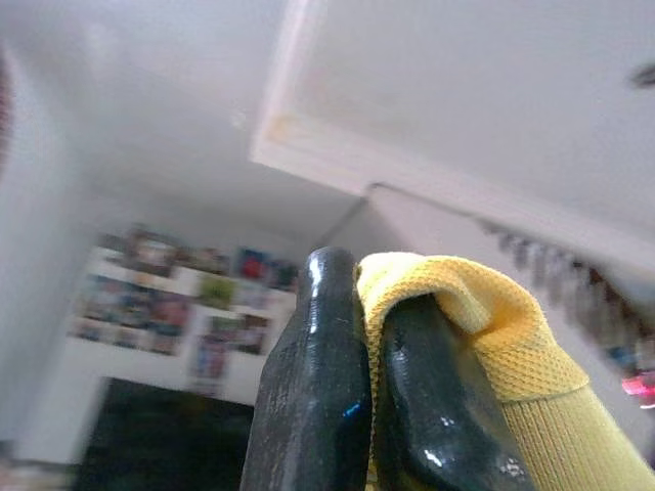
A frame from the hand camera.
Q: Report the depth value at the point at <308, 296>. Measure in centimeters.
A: 7.2 cm
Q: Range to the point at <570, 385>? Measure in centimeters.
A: 7.7 cm
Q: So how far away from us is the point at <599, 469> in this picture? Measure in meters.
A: 0.074 m
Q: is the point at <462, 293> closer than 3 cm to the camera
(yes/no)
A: No
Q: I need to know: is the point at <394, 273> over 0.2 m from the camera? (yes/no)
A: No
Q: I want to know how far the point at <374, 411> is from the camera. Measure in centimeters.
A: 6.2 cm
